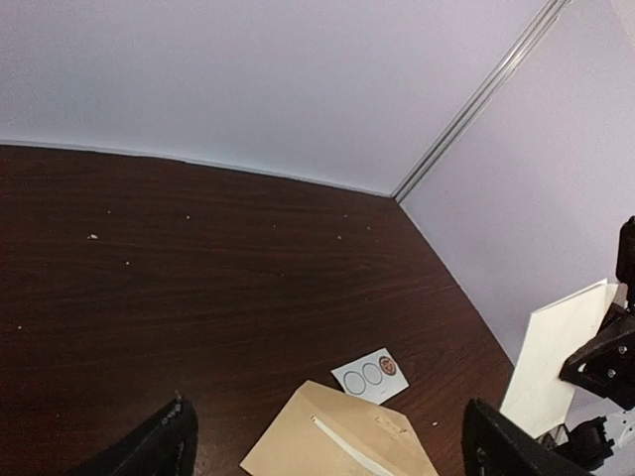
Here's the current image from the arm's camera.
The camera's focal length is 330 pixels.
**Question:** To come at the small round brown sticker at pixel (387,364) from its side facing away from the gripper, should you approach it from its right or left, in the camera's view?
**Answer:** right

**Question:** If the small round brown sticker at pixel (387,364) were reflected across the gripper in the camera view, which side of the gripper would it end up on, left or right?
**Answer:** left

